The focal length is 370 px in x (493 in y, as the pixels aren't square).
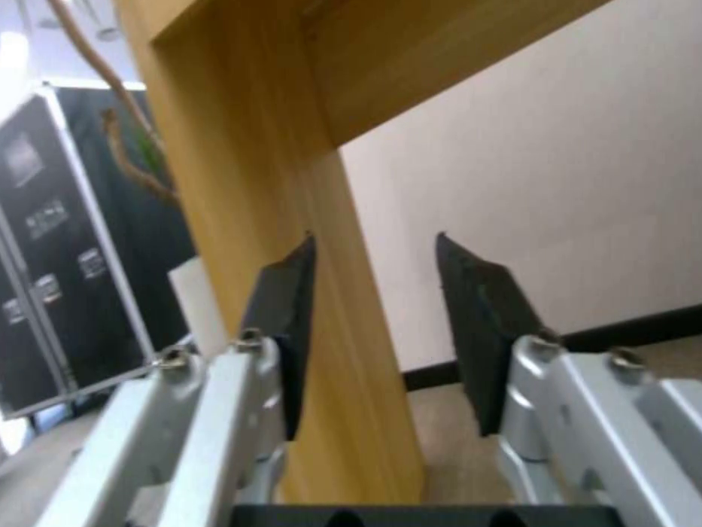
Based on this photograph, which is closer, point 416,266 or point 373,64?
point 373,64

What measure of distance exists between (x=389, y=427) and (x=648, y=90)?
2.186ft

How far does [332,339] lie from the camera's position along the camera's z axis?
19.93 inches

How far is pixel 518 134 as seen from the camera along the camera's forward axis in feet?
2.497

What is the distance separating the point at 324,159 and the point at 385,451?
36.5cm

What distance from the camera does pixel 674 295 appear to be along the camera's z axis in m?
0.735

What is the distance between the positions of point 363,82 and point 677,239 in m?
0.664

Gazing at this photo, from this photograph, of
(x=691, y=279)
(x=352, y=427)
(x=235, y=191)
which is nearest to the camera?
(x=235, y=191)

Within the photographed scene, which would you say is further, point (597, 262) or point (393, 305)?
point (393, 305)

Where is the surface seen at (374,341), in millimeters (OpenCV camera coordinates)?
(42, 100, 627)

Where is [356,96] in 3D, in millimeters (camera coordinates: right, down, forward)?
(10, -210, 610)

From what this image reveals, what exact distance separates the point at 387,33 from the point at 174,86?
348mm

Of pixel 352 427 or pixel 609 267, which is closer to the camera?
pixel 352 427

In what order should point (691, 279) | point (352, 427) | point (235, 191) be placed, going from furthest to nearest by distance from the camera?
1. point (691, 279)
2. point (352, 427)
3. point (235, 191)

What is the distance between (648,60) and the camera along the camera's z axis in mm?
661

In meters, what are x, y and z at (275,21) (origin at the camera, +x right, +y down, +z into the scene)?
(-0.112, -0.272, 0.543)

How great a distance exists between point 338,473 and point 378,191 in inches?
21.95

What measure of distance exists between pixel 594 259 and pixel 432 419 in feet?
1.459

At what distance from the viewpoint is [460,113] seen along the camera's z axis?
2.590 feet

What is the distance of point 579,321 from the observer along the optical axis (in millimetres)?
809

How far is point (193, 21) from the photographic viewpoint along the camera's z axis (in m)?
0.374

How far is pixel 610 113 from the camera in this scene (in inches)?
27.53

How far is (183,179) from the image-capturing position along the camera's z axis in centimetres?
34.4
